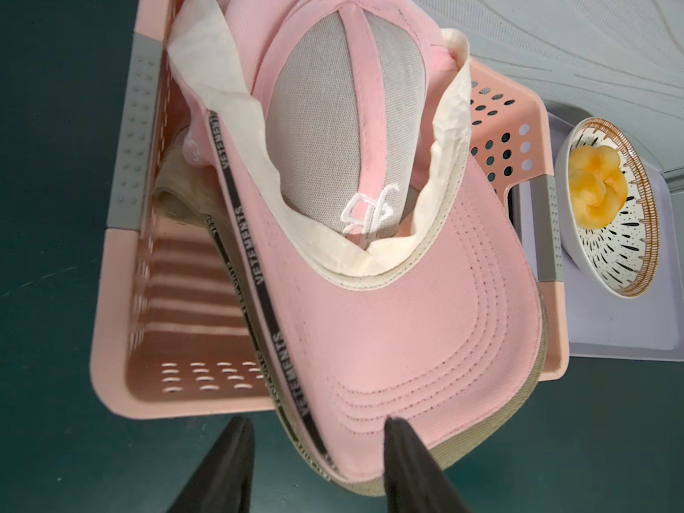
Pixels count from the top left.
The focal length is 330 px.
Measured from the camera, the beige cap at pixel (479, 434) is 17.4 cm away.
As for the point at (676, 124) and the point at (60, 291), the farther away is the point at (676, 124).
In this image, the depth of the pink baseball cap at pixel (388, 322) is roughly 17.0 cm.
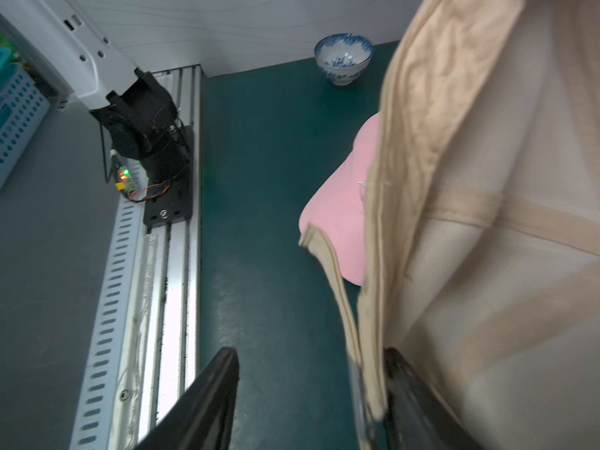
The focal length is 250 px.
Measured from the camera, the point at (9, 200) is 44.3 cm away.
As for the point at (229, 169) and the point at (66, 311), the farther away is the point at (229, 169).
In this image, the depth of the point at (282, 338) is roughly 30.9 cm.
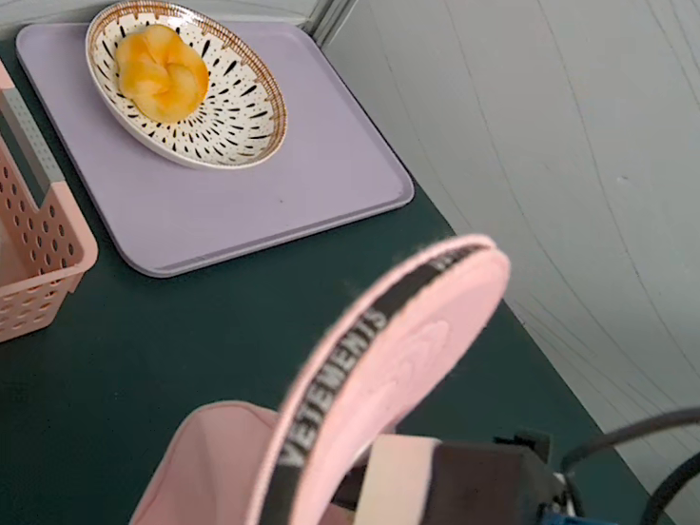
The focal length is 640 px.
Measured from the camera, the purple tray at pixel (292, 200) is 63.8 cm away.
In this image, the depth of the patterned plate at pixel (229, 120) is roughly 63.4 cm.
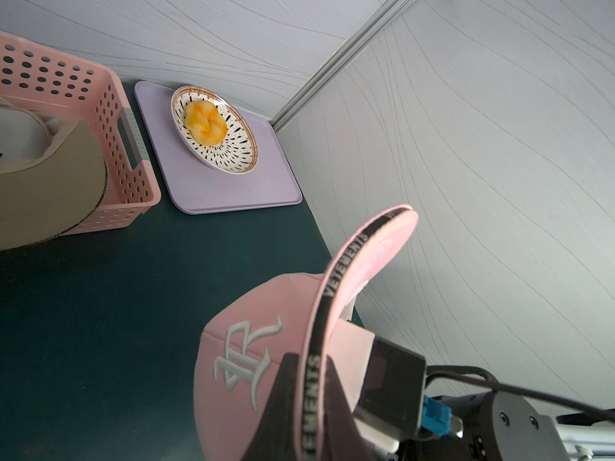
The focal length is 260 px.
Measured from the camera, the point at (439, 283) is 65.8 cm away.
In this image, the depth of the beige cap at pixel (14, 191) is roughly 23.2 cm.
